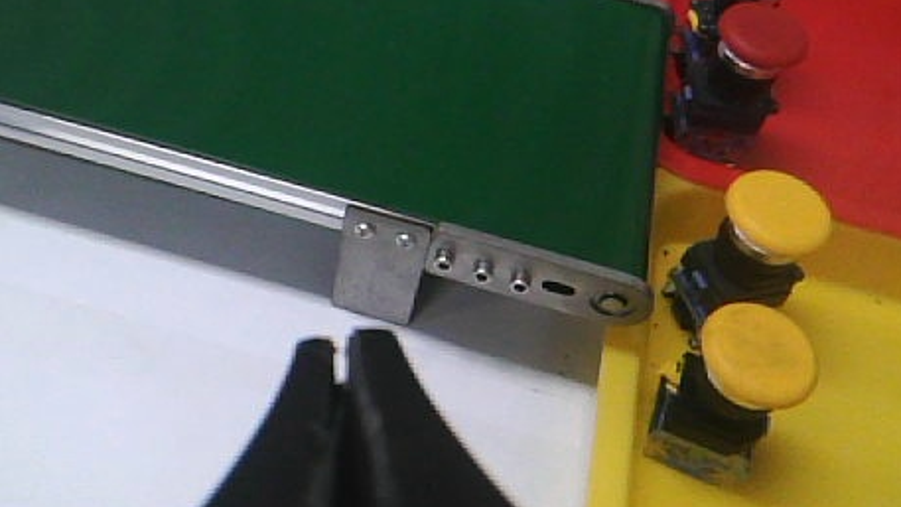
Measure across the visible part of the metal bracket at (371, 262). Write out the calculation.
Real size ≈ 3.2 cm
Edges: (340, 255), (421, 275)
Size in pixels = √((421 - 340)² + (275 - 255)²) = 83 px
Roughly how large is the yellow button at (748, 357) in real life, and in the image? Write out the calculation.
Real size ≈ 3.5 cm
Edges: (704, 357), (815, 357)
Size in pixels = 815 - 704 = 111 px
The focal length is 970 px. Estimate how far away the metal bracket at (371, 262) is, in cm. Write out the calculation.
Depth = focal length × real size / size in pixels = 970 × 3.2 / 83 = 37.4 cm
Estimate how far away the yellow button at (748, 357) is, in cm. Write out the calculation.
Depth = focal length × real size / size in pixels = 970 × 3.5 / 111 = 30.6 cm
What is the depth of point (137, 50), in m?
0.393
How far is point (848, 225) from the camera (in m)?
0.415
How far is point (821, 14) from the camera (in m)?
0.546
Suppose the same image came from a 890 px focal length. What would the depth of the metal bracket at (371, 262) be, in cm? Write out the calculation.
Depth = focal length × real size / size in pixels = 890 × 3.2 / 83 = 34.3 cm
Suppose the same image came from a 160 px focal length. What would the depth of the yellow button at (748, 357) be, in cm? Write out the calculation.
Depth = focal length × real size / size in pixels = 160 × 3.5 / 111 = 5.0 cm
